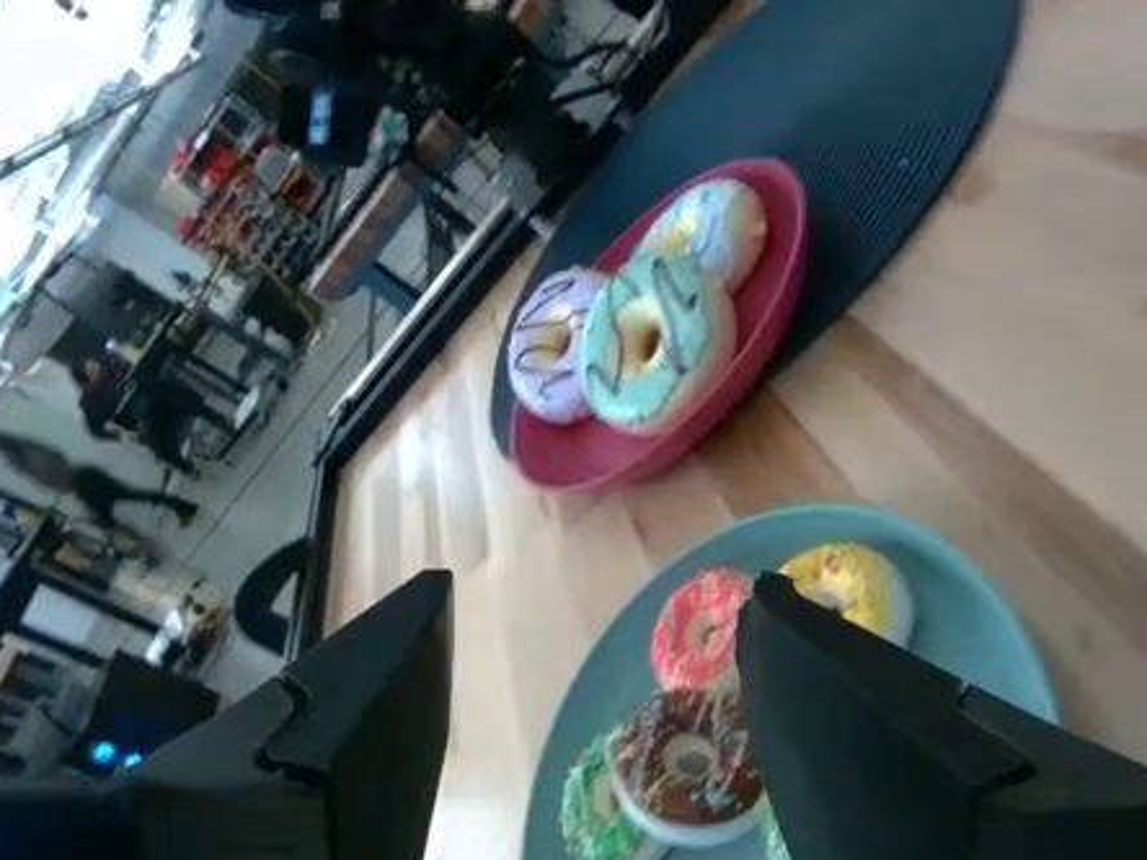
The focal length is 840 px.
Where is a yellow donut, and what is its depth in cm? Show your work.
Position in the image: (840, 572)
Opposite edges: (802, 553), (911, 611)
Size in the image = sqrt((911 - 802)**2 + (611 - 553)**2) = 123 px
Real size ~ 3.8 cm
Distance = focal length * real size / size in the image = 840 * 3.8 / 123 = 26.0 cm
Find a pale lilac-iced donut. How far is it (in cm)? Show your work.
Position in the image: (546, 334)
Opposite edges: (542, 418), (562, 272)
Size in the image = sqrt((562 - 542)**2 + (418 - 272)**2) = 147 px
Real size ~ 8.3 cm
Distance = focal length * real size / size in the image = 840 * 8.3 / 147 = 47.4 cm
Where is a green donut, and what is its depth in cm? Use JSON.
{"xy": [605, 840], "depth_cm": 27.3}
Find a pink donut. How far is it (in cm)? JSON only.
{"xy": [696, 623], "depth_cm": 29.2}
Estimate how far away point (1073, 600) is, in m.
0.217
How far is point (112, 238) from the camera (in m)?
4.590
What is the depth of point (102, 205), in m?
4.553
